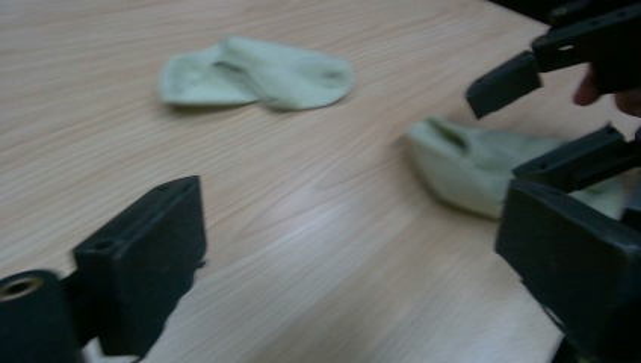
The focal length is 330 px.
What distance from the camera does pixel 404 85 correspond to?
0.881ft

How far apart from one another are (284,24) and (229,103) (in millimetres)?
148

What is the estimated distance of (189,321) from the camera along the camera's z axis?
0.414 feet

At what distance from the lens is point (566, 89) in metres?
0.300

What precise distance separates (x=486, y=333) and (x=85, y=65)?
0.970 ft

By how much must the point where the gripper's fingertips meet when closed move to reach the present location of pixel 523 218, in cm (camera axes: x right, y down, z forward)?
(4.2, 0.2, -3.0)

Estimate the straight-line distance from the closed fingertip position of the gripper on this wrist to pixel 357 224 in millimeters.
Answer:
57

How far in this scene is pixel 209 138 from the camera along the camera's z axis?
19.7cm

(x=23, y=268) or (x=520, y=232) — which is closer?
(x=520, y=232)

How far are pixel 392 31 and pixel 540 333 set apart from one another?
0.998 feet

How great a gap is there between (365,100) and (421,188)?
0.290 feet

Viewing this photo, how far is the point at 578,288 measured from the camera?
68 mm

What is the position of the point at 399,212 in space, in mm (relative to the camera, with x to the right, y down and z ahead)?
(43, 16, 177)

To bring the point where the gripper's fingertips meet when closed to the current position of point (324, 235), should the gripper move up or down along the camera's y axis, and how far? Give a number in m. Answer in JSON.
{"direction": "down", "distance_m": 0.019}

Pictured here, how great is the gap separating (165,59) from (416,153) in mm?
200

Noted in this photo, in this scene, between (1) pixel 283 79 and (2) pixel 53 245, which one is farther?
(1) pixel 283 79

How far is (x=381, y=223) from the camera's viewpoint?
0.559 ft

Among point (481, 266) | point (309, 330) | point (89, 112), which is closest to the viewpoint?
point (309, 330)

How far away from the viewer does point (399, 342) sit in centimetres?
13.0

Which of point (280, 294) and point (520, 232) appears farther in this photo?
point (280, 294)

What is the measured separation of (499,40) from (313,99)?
268 mm

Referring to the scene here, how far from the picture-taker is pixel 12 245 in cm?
13.8

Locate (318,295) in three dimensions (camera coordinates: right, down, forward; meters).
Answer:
(-0.001, 0.048, 0.139)

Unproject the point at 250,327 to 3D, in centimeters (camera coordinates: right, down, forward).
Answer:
(-2.7, 5.7, 12.7)

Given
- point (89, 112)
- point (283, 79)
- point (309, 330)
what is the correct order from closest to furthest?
point (309, 330) < point (89, 112) < point (283, 79)

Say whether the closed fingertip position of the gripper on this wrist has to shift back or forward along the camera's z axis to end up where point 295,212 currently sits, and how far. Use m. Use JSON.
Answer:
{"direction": "forward", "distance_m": 0.055}

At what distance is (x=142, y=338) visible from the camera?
0.065 metres
